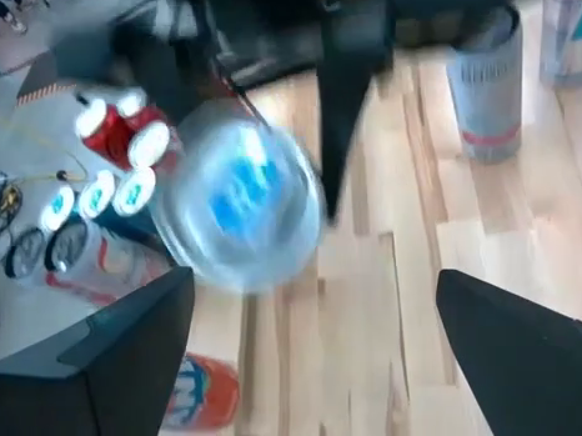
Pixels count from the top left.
Operator: Alignment to the blue canned beverage @ (577, 5), two components please: lateral and vertical. Round it.
Robot: right 0.24 m, up 0.11 m
Operator: How big a vertical shift, in the end effector's frame, aims the gripper at the can @ (485, 65)? Round it.
Robot: up 0.06 m
Operator: Along the approach vector, what's the offset from the TCP to the can @ (485, 65)? Round it.
Robot: about 0.23 m
Operator: Report the depth value at the blue canned beverage @ (577, 5). Round it.
Robot: about 0.34 m
Operator: From the wrist camera, does the can @ (485, 65) show up left or right of the gripper?
Robot: right
